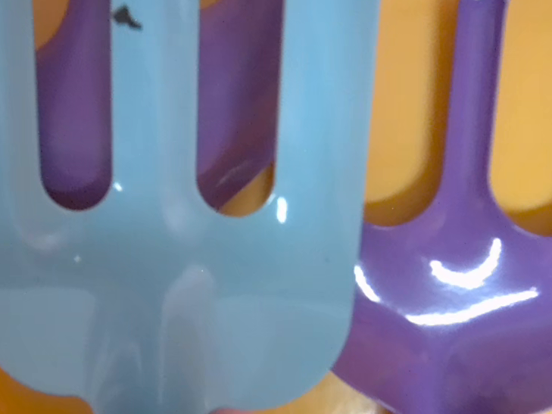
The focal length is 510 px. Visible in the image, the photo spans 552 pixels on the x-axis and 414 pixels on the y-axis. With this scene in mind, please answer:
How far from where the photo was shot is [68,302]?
8.3 cm

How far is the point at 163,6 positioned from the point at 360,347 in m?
0.07

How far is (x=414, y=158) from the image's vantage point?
113mm

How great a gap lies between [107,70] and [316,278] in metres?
0.05

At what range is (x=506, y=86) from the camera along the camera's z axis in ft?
0.38

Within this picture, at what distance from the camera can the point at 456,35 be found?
0.11 meters

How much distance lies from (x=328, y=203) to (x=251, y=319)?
0.073ft

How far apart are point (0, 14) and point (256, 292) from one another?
0.06 metres

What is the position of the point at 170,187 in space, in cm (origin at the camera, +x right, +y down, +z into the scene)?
(-1.8, -0.3, 8.4)

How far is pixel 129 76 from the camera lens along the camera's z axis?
0.08 metres

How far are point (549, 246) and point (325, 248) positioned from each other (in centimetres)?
5.1

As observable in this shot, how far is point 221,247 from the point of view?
85 mm

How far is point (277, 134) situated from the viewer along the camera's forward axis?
0.09 meters

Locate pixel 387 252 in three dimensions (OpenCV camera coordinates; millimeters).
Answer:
(21, 9, 107)

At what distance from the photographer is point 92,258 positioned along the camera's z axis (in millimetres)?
83

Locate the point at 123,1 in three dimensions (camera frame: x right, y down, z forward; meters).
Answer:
(-0.025, -0.031, 0.082)

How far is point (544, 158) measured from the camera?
117mm

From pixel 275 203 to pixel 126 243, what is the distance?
26 mm
